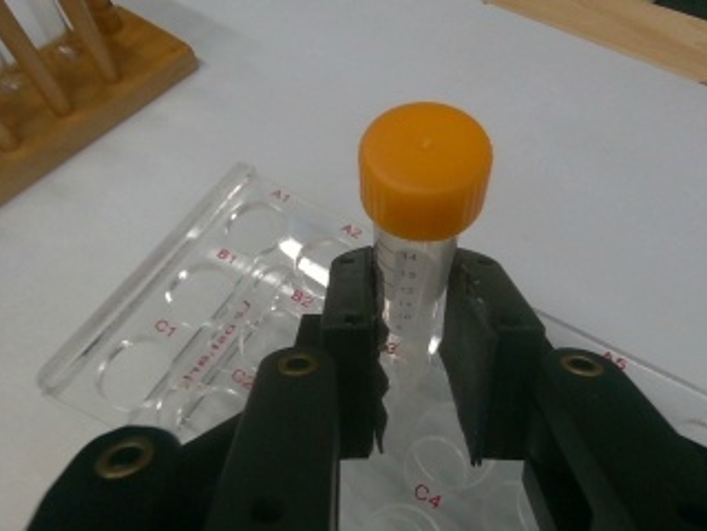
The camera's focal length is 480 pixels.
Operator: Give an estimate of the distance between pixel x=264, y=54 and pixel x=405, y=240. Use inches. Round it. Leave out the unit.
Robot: 10
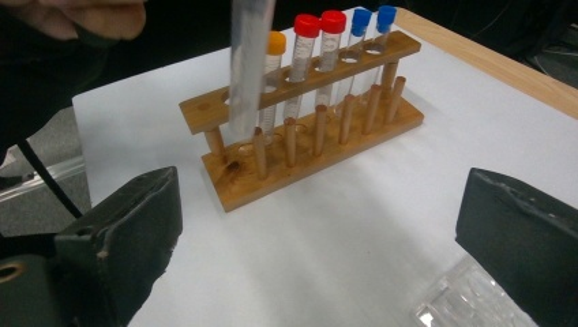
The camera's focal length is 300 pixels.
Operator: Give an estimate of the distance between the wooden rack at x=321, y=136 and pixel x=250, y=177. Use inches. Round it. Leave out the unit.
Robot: 3
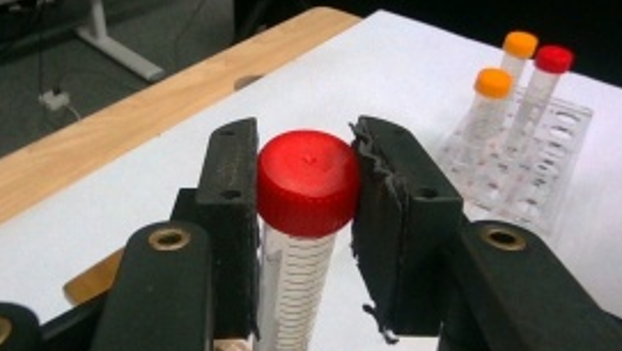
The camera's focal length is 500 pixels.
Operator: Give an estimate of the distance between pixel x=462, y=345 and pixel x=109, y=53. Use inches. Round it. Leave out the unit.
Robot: 74
